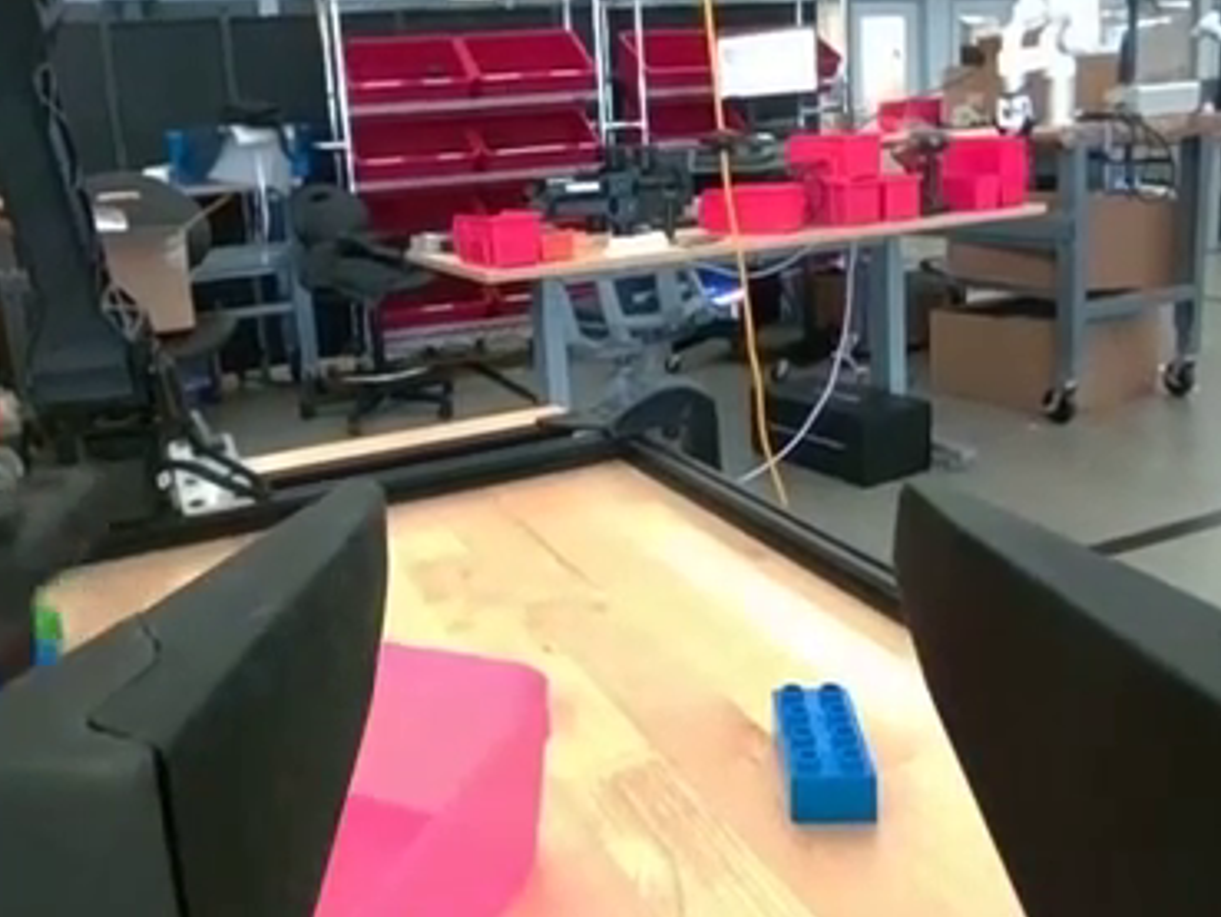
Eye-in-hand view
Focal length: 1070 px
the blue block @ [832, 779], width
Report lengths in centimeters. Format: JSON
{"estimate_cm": 3.3}
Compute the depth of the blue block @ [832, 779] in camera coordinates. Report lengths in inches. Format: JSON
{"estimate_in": 15.4}
